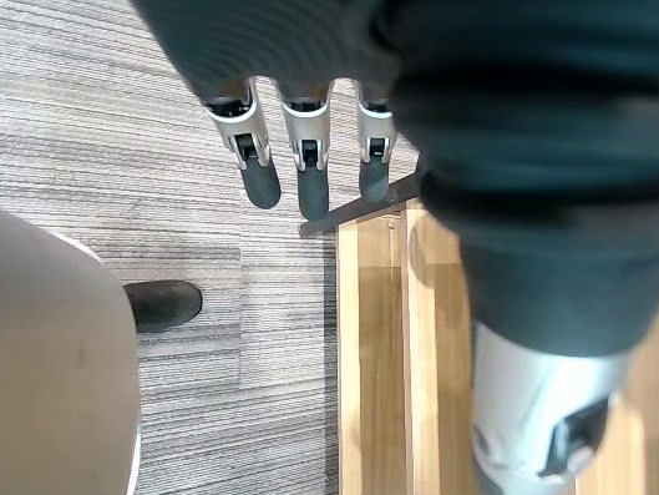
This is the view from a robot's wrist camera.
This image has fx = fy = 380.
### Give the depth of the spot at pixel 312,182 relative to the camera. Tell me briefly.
From where the picture was taken, the spot at pixel 312,182 is about 16.0 cm away.

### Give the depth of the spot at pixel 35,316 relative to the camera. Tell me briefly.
From where the picture was taken, the spot at pixel 35,316 is about 12.2 cm away.

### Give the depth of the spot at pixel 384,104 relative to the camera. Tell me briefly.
From where the picture was taken, the spot at pixel 384,104 is about 13.6 cm away.

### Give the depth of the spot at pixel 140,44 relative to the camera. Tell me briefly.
From where the picture was taken, the spot at pixel 140,44 is about 53.0 cm away.

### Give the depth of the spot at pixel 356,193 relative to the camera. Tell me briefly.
From where the picture was taken, the spot at pixel 356,193 is about 64.9 cm away.

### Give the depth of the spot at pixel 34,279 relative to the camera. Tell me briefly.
From where the picture was taken, the spot at pixel 34,279 is about 12.9 cm away.

